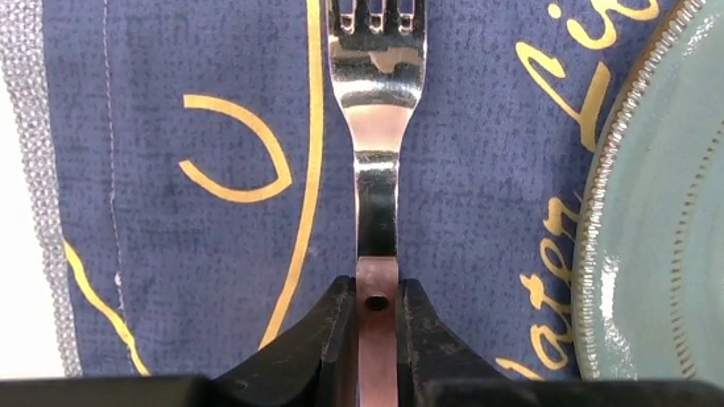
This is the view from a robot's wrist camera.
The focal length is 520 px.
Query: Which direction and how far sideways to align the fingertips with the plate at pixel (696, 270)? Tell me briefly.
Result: 8.8 cm right or so.
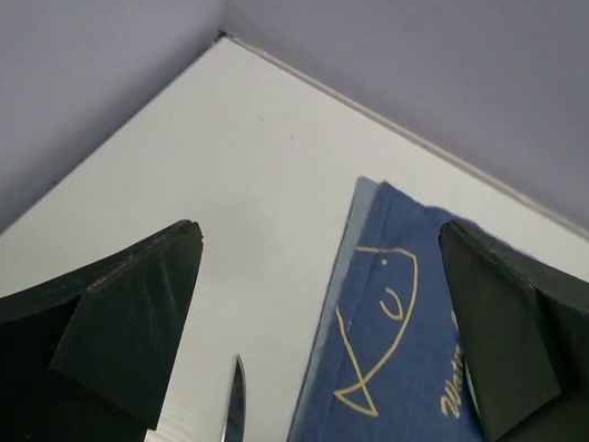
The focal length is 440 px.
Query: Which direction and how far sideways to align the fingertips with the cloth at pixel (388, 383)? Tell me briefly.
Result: 5.8 cm right or so.
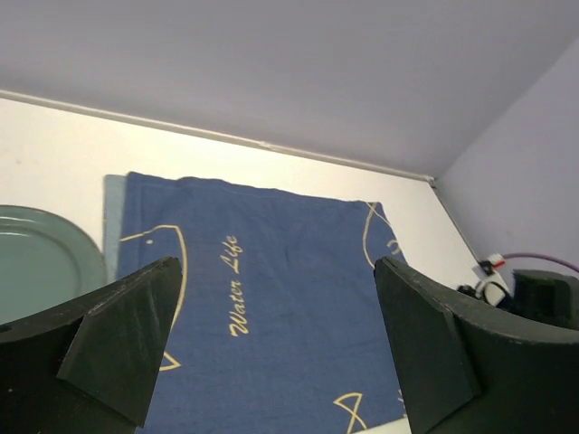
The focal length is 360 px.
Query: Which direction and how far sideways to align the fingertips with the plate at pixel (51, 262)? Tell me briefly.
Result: 28.9 cm left or so.
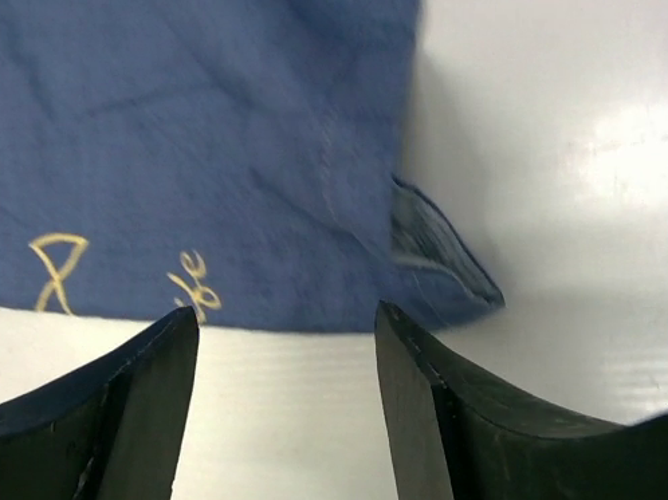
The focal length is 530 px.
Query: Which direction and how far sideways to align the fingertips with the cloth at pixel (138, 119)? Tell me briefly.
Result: 7.4 cm left or so.
